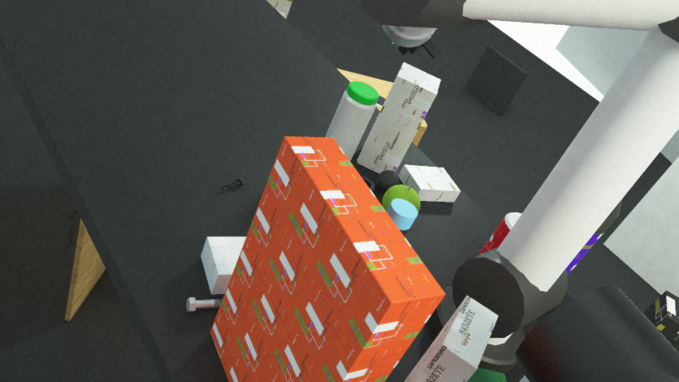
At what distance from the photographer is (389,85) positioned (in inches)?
84.22

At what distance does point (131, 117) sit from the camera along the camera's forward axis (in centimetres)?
95.4

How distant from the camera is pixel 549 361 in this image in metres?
0.46

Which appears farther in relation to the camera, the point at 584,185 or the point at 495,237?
the point at 495,237

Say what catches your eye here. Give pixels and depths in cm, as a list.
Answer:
- box (321, 278): 48.6 cm
- jar (352, 116): 101.1 cm

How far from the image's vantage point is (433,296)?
435 mm

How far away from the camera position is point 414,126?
1034mm

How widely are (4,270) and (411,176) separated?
132.0 centimetres

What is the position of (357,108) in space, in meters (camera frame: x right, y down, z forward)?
(0.030, -0.139, 1.002)

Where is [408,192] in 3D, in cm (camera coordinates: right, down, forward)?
(11.4, 0.2, 97.2)

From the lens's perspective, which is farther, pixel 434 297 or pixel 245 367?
pixel 245 367

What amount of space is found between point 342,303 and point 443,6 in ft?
0.96

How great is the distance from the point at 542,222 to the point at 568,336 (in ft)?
0.86

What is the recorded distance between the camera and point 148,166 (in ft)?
2.88

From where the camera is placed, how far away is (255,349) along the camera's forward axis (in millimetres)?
590

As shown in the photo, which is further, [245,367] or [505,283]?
[505,283]

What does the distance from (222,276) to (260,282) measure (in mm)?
153

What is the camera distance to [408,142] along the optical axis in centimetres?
105.1
